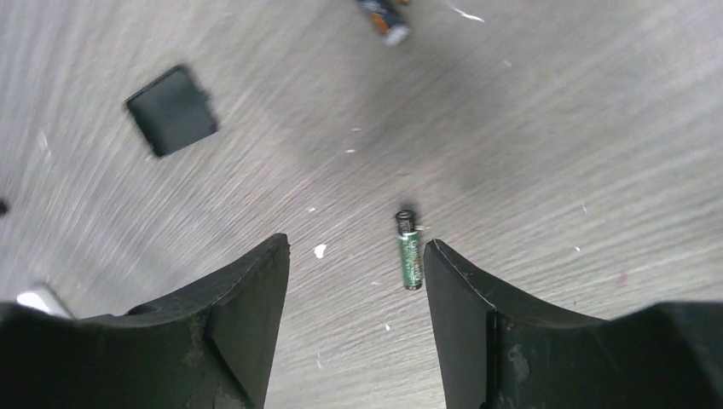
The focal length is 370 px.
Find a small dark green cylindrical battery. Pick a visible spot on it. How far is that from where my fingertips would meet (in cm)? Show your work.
Where the fingertips would meet: pixel (355, 247), depth ~ 14.9 cm
Small dark green cylindrical battery: pixel (410, 250), depth ~ 18.5 cm
Forward = object depth - fingertip depth = 18.5 - 14.9 = 3.6 cm
Right of the fingertips ~ 2.7 cm
Down from the fingertips ~ 0.6 cm
Distance = sqrt(forward**2 + right**2 + down**2) = sqrt(3.6**2 + 2.7**2 + 0.6**2) = 4.5 cm
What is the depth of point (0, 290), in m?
0.457
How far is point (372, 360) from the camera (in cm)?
24.6
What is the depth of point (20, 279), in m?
0.420
